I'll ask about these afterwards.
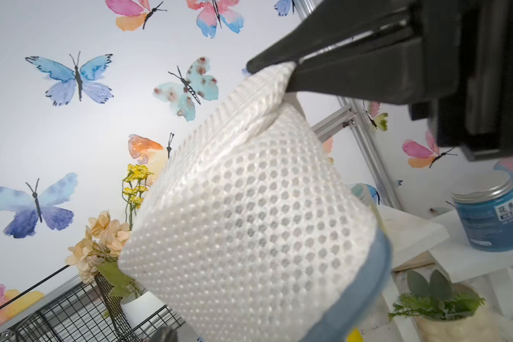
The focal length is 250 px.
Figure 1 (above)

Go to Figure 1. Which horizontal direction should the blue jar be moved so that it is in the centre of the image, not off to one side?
left
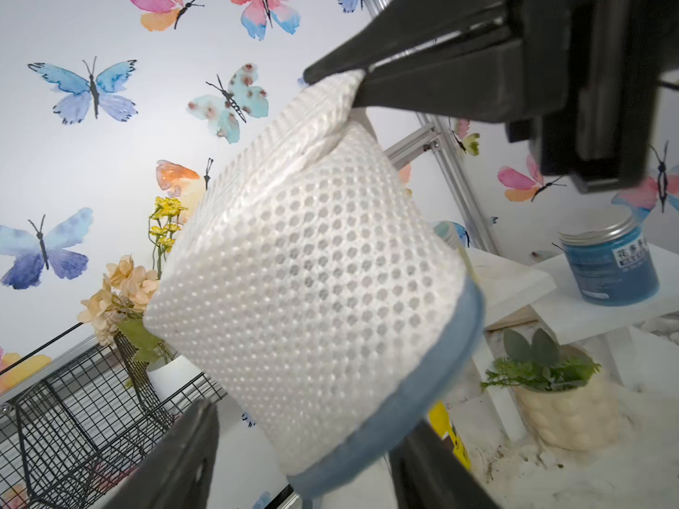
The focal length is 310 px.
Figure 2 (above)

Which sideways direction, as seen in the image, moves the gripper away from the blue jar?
left
